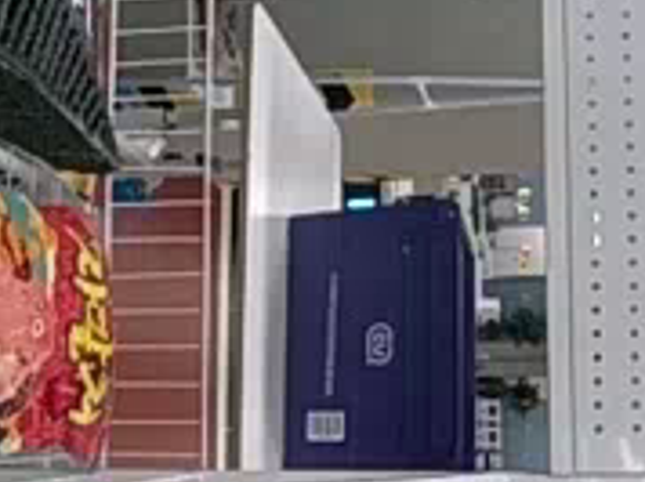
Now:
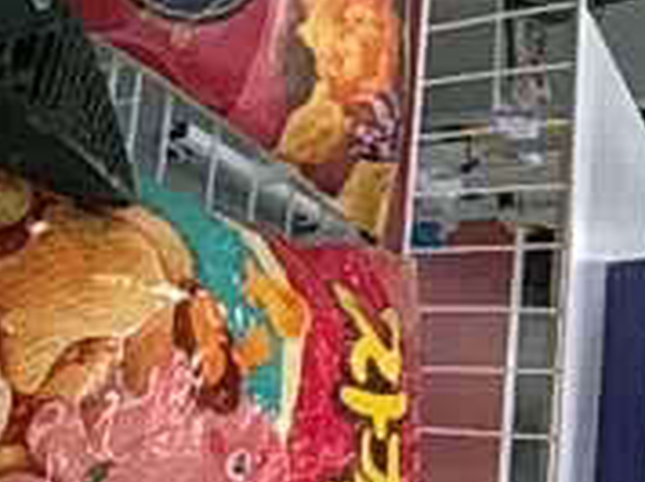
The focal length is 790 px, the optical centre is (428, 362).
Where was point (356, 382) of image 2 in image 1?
[81, 275]
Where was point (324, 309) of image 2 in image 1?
[62, 236]
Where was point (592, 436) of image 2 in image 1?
[281, 359]
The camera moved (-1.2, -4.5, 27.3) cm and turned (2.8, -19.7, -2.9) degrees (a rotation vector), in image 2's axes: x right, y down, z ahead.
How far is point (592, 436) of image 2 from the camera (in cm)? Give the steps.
Match in image 1: (281, 359)
Lens distortion: small
Corrected for the turn = (281, 359) rotated by (-2.8, 19.7, 2.9) degrees = (555, 397)
Disparity in y = 397 - 436 = -39 px
Pixels from centre = 397 - 362 = 35 px
Depth = (focal length × move down - pixels from centre × move ahead) / disparity = (790 × (-4.5) - 35 × 27.3) / (-39) = (-3555 - 955.5) / (-39) = -4510.5 / (-39) = 115.7 cm
